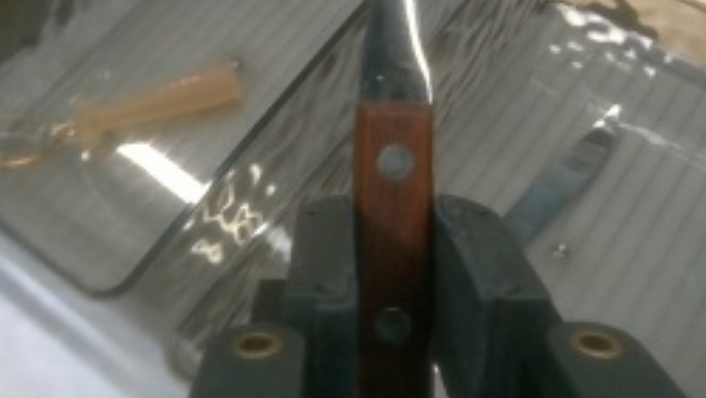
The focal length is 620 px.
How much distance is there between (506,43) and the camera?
0.304 meters

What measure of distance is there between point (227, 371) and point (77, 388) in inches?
8.40

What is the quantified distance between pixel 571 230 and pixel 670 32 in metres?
0.116

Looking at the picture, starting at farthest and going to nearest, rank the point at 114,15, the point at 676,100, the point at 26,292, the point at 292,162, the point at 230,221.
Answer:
1. the point at 114,15
2. the point at 676,100
3. the point at 26,292
4. the point at 292,162
5. the point at 230,221

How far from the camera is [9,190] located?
0.928ft

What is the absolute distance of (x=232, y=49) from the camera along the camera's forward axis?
0.316 meters

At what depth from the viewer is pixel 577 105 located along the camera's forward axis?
29.5 centimetres

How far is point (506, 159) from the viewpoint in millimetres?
283

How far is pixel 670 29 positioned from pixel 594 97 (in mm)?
50

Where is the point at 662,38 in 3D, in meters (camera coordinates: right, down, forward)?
(0.152, -0.079, 0.305)

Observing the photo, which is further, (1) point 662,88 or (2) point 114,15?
(2) point 114,15

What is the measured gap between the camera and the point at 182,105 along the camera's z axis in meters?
0.287

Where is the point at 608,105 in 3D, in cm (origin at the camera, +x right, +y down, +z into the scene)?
(12.1, -4.4, 29.5)

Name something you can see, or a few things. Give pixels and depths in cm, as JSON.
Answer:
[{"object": "handle", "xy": [391, 235], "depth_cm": 8.7}]

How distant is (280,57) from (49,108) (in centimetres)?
11.9

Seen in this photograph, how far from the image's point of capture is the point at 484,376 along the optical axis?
0.071 metres

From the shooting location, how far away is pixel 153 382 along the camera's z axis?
0.243 metres

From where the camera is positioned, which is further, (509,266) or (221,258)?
(221,258)
